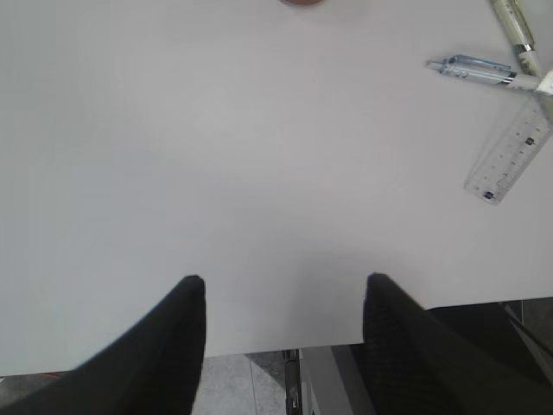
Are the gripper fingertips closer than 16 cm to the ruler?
No.
